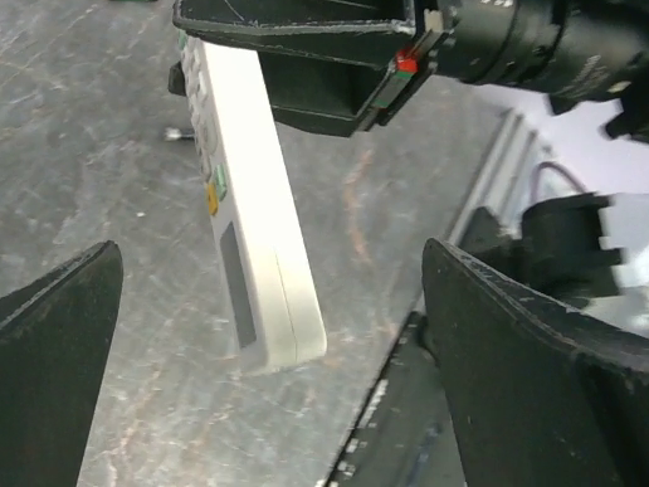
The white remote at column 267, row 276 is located 14 millimetres from the end effector's fingertips.
